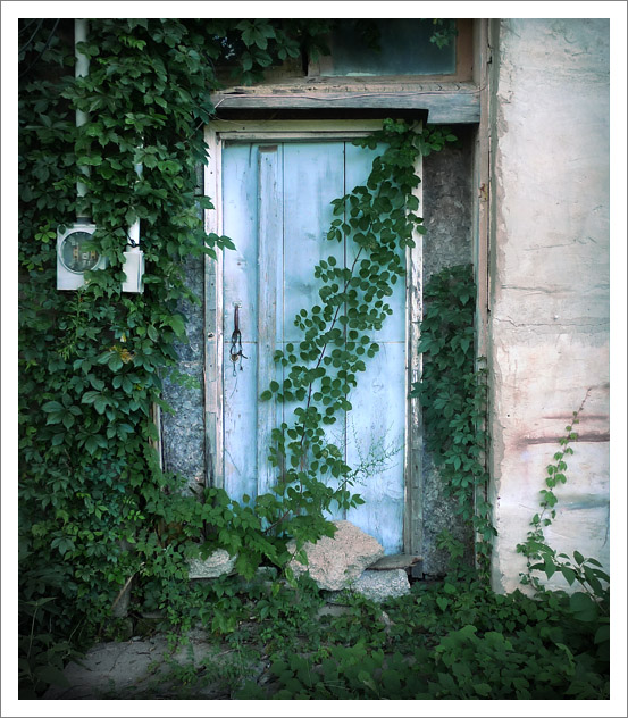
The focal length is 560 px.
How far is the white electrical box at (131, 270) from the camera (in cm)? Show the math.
Edge pixels: (134, 247), (132, 293)
Real size ~ 22.5 cm
Apparent size = sqrt((134 - 132)**2 + (293 - 247)**2) = 46 px
Distance from the camera = focal length * real size / apparent size = 560 * 22.5 / 46 = 273.9 cm
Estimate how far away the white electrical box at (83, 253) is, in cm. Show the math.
Edge pixels: (77, 223), (77, 290)
Real size ~ 32.9 cm
Apparent size = 290 - 223 = 67 px
Distance from the camera = focal length * real size / apparent size = 560 * 32.9 / 67 = 275.0 cm
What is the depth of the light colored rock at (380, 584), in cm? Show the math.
Edge pixels: (351, 587), (410, 586)
Real size ~ 32.0 cm
Apparent size = sqrt((410 - 351)**2 + (587 - 586)**2) = 59 px
Distance from the camera = focal length * real size / apparent size = 560 * 32.0 / 59 = 303.7 cm
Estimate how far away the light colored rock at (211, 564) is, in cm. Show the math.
Edge pixels: (188, 573), (235, 558)
Real size ~ 26.5 cm
Apparent size = sqrt((235 - 188)**2 + (573 - 558)**2) = 49 px
Distance from the camera = focal length * real size / apparent size = 560 * 26.5 / 49 = 302.9 cm
